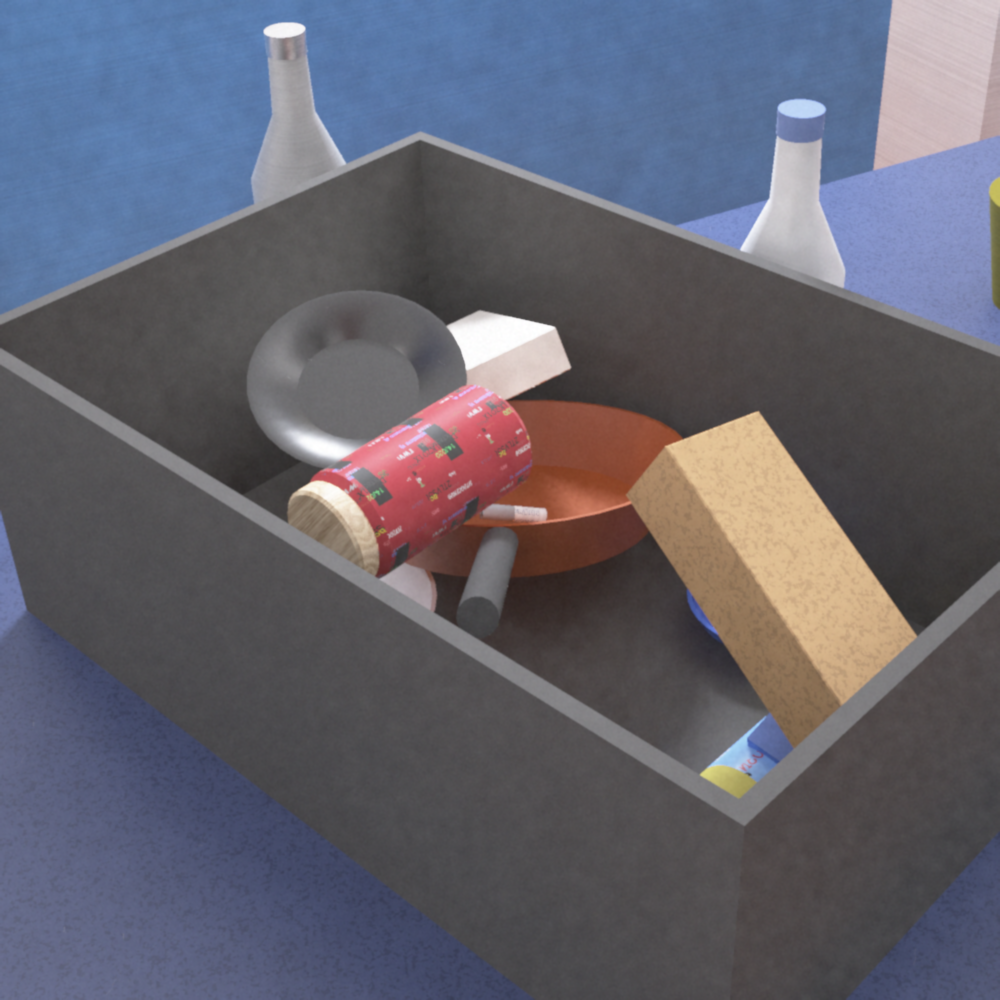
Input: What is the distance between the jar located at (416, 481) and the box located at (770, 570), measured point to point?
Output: 20.7 cm
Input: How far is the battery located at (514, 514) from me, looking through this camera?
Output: 106.7 cm
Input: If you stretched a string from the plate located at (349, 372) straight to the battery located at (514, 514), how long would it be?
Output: 14.3 cm
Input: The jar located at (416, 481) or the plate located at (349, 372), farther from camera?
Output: The plate
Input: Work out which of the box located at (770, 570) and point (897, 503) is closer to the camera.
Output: The box located at (770, 570)
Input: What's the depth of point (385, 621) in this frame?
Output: 78.0 cm
